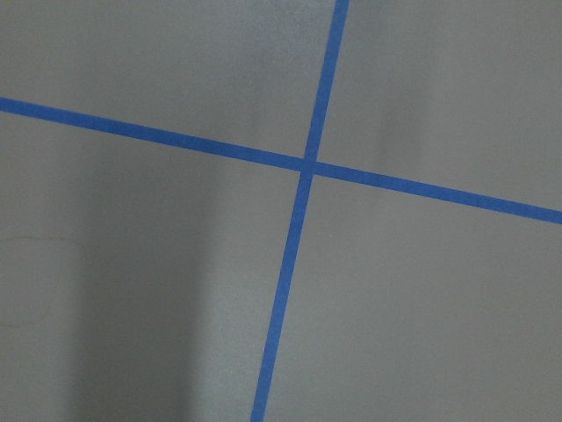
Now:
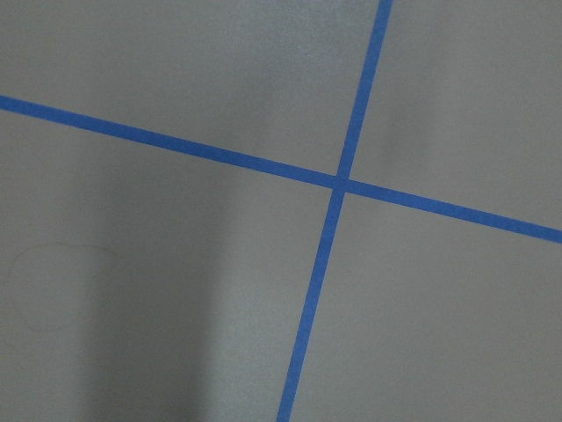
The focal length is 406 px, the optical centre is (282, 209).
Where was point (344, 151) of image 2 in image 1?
[311, 134]
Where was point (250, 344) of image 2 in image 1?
[224, 331]
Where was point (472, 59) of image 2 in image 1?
[436, 36]
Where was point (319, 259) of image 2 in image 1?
[290, 243]
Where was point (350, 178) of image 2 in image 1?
[318, 160]
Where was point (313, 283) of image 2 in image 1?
[284, 268]
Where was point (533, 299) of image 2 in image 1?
[506, 275]
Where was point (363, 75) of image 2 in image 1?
[327, 55]
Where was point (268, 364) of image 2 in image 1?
[242, 351]
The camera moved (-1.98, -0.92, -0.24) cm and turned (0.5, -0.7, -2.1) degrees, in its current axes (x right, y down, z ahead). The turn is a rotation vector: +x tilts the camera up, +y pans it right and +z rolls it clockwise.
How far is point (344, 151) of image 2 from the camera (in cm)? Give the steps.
Match in image 1: (311, 134)
Lens distortion: small
With the camera's turn undone = (311, 134) rotated by (-0.5, 0.7, 2.1) degrees = (319, 139)
Shift in x = 319 - 344 = -25 px
Pixels from centre = 319 - 282 = 37 px
Depth = (focal length * move right - pixels from centre * move ahead) / shift = (406 * (-1.98) - 37 * (-0.24)) / (-25) = (-803.88 - (-8.88)) / (-25) = -795 / (-25) = 31.8 cm
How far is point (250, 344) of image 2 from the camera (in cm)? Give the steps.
Match in image 1: (224, 331)
Lens distortion: small
With the camera's turn undone = (224, 331) rotated by (-0.5, 0.7, 2.1) degrees = (224, 333)
Shift in x = 224 - 250 = -26 px
Pixels from centre = 224 - 282 = -58 px
Depth = (focal length * move right - pixels from centre * move ahead) / shift = (406 * (-1.98) - (-58) * (-0.24)) / (-26) = (-803.88 - 13.92) / (-26) = -817.8 / (-26) = 31.5 cm
